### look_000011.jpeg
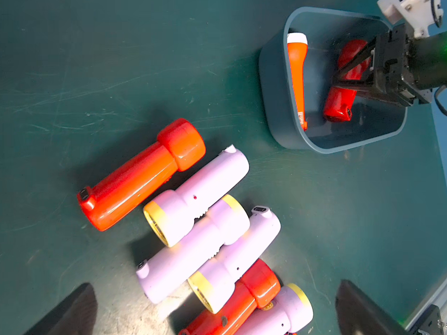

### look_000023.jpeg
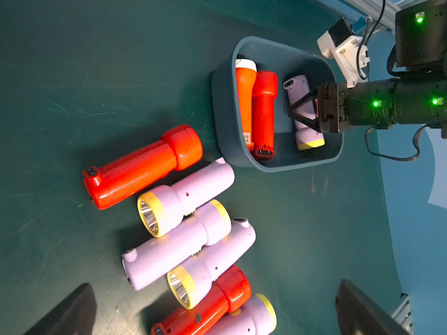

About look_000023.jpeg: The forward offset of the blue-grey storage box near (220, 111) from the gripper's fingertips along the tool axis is 24.2 cm.
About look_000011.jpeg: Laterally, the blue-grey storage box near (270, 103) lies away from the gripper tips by 7.1 cm right.
